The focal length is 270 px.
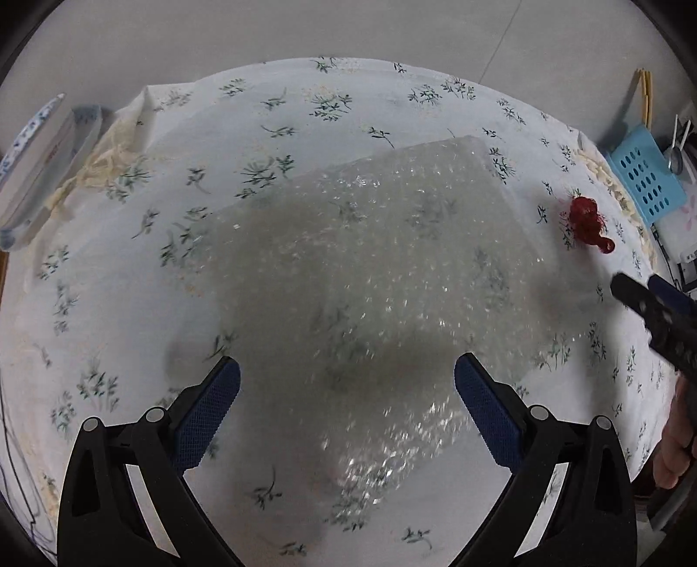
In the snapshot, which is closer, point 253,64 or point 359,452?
point 359,452

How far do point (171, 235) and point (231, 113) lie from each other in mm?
123

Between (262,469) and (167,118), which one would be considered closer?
(262,469)

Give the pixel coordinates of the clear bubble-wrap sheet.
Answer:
[370, 271]

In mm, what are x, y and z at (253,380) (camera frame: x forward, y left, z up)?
(126, 48, -48)

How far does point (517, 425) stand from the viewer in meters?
0.06

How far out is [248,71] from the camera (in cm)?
19.6

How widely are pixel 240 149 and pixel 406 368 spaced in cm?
18.4

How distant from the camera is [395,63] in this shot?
8.47 inches

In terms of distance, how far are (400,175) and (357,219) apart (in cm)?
5.1

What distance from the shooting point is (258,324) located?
135 millimetres

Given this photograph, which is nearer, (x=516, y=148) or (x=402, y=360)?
(x=402, y=360)

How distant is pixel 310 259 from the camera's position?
148mm

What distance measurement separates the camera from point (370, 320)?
0.466 ft

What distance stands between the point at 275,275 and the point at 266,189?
60 millimetres

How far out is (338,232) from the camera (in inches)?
6.11

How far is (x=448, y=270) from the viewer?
156 millimetres

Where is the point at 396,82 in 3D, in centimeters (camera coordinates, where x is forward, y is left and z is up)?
(21.3, -5.2, 21.0)
